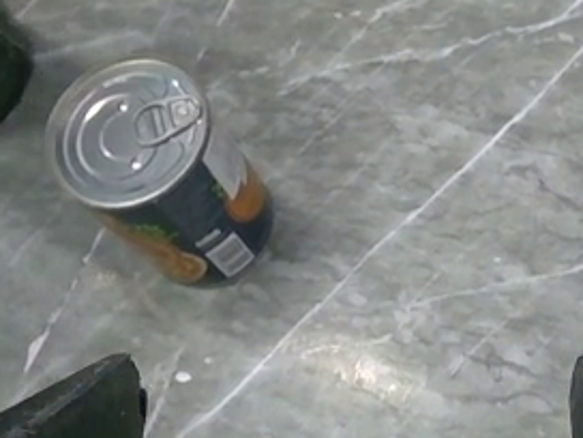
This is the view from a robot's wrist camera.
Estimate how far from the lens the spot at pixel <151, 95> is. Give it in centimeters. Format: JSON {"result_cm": 38.0}
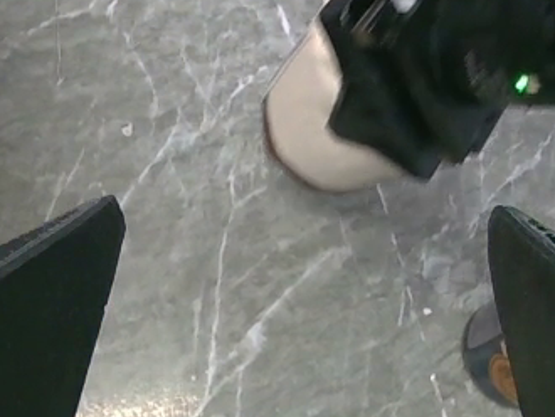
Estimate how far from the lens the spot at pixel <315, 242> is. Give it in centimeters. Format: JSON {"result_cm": 48.1}
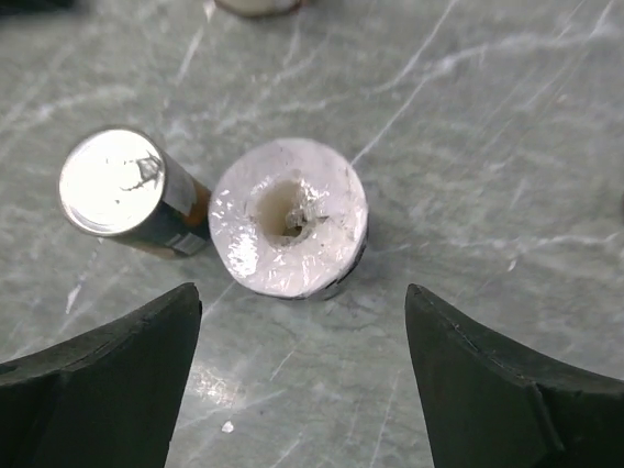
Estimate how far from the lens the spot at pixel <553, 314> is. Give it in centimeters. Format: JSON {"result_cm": 33.6}
